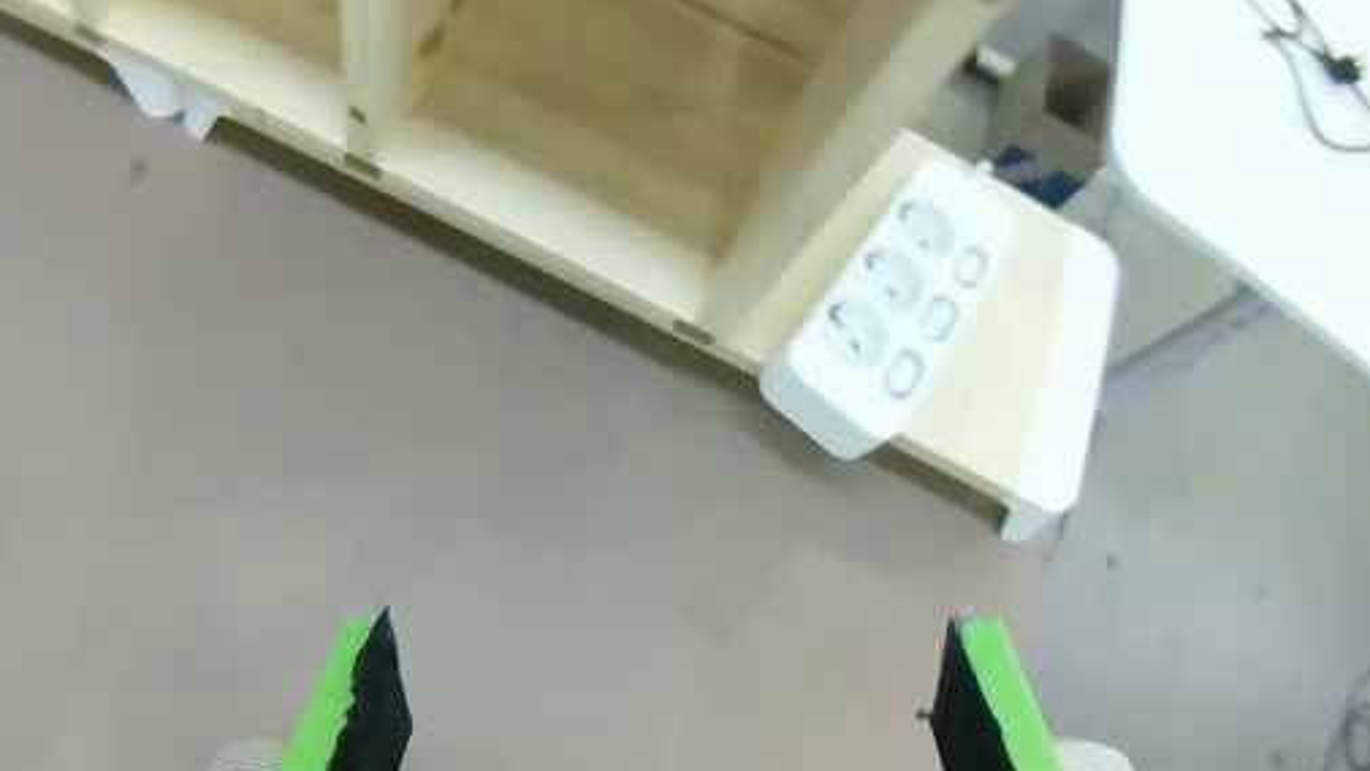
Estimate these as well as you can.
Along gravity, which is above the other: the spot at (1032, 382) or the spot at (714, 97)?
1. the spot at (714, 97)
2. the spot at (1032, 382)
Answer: 1.
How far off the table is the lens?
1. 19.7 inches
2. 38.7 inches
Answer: 1.
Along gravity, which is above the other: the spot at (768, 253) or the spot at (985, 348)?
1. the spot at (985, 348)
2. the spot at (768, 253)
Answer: 2.
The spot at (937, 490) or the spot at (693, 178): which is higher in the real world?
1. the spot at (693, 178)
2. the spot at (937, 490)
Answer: 1.
